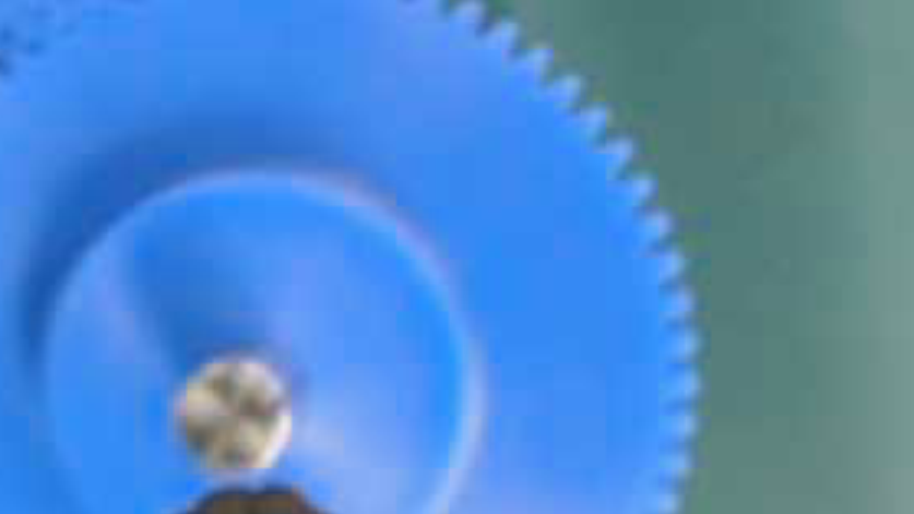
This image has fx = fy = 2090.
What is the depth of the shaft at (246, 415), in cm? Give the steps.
Actual size ~ 1.3 cm
Edge pixels: (171, 415), (293, 415)
Apparent size = 293 - 171 = 122 px
Distance from the camera = focal length * actual size / apparent size = 2090 * 1.3 / 122 = 22.3 cm
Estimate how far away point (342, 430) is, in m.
0.235
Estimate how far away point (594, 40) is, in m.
0.290
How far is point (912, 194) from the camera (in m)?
0.284
